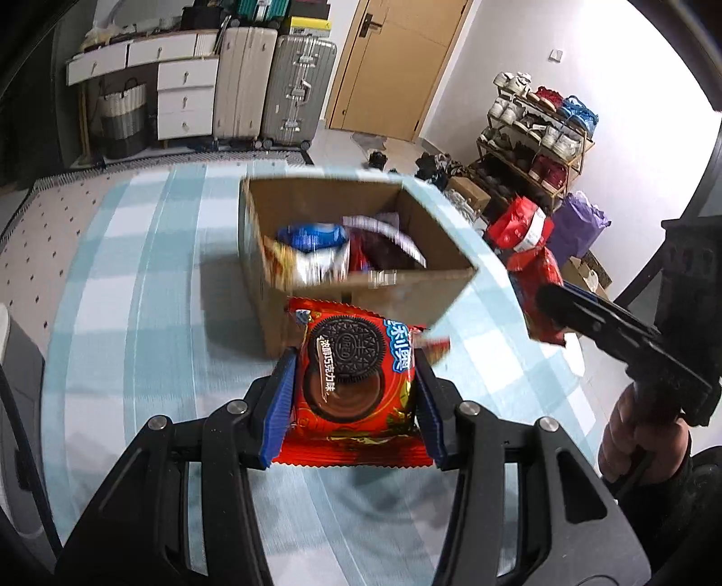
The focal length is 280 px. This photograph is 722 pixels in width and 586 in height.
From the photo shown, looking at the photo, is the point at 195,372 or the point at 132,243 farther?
the point at 132,243

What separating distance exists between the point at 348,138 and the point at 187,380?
6.990ft

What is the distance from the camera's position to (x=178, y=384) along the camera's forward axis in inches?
7.79

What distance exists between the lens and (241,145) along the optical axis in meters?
1.412

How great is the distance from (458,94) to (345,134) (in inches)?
41.70

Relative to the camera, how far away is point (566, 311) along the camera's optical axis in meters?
0.121

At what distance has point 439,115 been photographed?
6.929ft

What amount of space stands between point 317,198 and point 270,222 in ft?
0.199

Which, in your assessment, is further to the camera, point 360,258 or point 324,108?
point 324,108

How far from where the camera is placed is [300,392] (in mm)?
100

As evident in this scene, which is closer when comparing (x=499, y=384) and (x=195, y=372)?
(x=195, y=372)

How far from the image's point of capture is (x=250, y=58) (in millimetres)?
1029

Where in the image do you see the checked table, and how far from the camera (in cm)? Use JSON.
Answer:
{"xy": [135, 315], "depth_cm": 22.1}

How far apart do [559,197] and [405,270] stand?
1.533 metres

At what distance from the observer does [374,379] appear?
10.3 cm

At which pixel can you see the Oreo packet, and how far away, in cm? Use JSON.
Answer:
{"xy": [354, 383], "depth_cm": 10.1}

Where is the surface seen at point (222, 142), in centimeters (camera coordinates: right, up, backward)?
(-78.3, 83.6, -136.6)

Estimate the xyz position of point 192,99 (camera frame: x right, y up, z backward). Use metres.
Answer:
(-0.887, 1.006, -1.079)

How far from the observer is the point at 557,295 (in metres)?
0.125
